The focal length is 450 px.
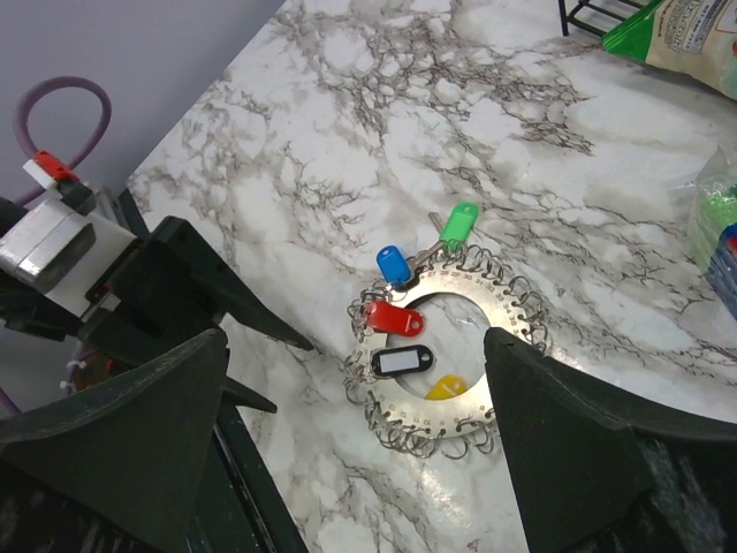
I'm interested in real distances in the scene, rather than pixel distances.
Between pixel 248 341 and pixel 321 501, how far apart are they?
0.174 meters

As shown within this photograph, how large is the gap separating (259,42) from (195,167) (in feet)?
0.722

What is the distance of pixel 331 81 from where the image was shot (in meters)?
0.553

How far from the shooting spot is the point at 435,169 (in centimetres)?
42.6

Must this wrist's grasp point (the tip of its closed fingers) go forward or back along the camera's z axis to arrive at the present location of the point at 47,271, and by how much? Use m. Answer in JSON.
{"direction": "forward", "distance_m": 0.080}

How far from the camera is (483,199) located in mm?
389

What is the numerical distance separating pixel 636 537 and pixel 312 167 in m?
0.483

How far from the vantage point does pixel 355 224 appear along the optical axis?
1.471 ft

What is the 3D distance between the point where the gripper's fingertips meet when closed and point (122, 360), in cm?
18.4

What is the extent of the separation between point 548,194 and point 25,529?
0.370 metres

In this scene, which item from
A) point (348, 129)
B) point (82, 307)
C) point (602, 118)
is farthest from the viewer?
point (348, 129)

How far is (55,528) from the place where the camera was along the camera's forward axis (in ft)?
0.226

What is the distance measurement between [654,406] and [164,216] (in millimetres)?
643

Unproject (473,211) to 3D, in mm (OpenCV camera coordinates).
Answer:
(88, -58, 389)

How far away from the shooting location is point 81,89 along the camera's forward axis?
0.631 meters

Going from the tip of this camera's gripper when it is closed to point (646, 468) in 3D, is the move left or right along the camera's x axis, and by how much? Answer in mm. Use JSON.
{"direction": "right", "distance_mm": 44}

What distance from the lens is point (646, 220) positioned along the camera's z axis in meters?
0.320

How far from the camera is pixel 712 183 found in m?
0.239

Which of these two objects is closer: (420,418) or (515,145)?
(420,418)

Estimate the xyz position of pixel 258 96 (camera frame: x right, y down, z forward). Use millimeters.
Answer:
(-155, -251, 617)

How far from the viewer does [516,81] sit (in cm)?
42.0

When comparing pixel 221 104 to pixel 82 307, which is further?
pixel 221 104

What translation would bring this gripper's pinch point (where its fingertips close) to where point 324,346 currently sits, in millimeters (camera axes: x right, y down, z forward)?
(-37, 41, 262)

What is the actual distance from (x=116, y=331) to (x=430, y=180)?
11.35 inches

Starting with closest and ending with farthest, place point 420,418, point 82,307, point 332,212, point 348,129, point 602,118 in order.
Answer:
point 82,307 < point 420,418 < point 602,118 < point 332,212 < point 348,129

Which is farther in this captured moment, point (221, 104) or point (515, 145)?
point (221, 104)

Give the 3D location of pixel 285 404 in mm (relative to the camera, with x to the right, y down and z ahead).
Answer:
(-78, 113, 407)
